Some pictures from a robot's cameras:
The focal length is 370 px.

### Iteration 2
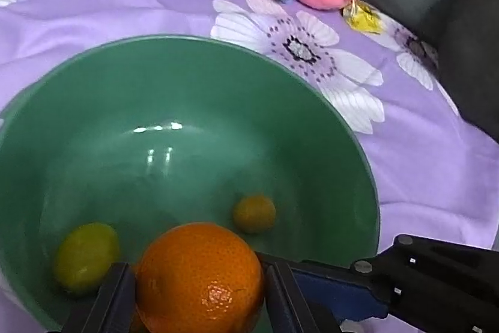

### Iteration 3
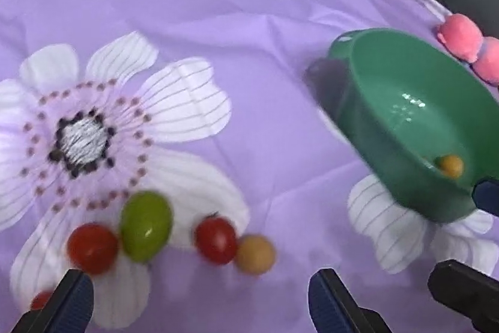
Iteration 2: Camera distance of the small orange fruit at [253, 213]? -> Around 23cm.
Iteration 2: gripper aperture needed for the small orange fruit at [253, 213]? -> 3cm wide.
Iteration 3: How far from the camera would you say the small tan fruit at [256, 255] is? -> 22cm, roughly.
